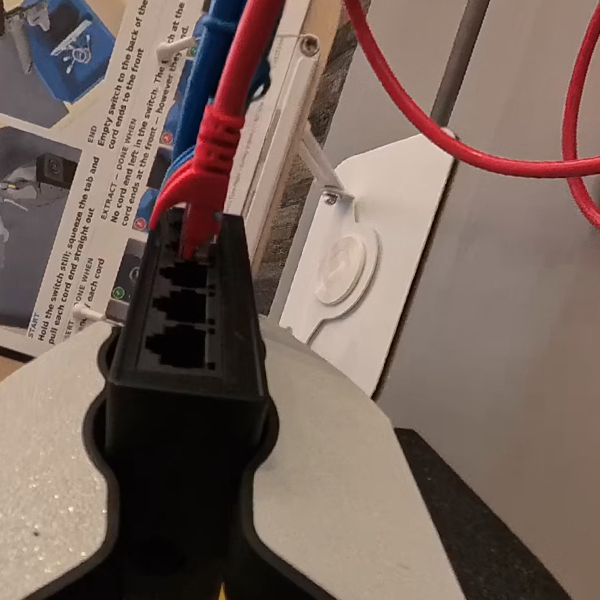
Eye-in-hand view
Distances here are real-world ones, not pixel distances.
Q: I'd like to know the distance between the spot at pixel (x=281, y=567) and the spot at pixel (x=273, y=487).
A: 1.4 cm
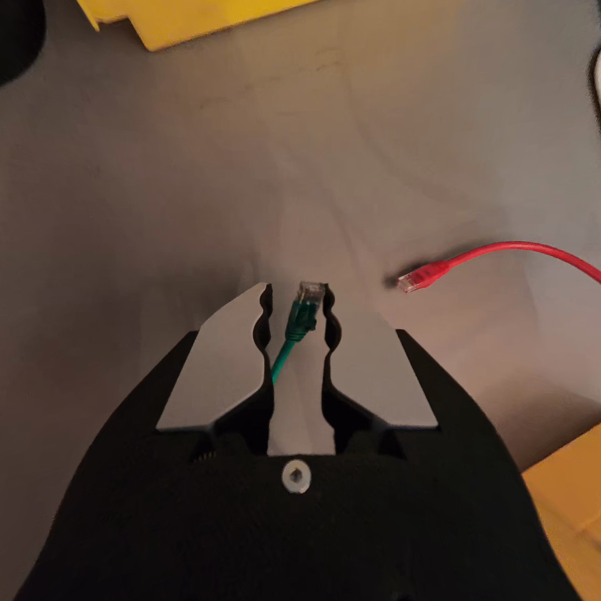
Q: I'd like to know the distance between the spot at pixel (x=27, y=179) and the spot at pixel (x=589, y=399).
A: 46.2 cm
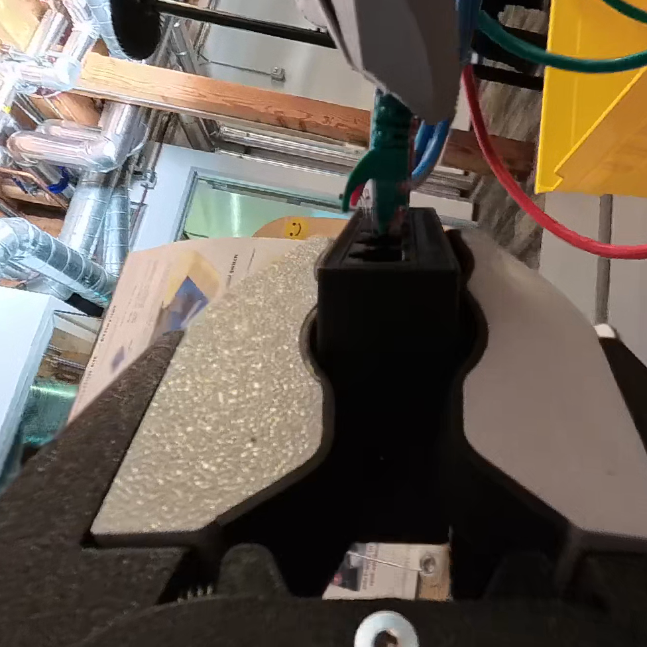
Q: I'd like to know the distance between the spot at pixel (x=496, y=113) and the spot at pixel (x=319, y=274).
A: 481.9 cm
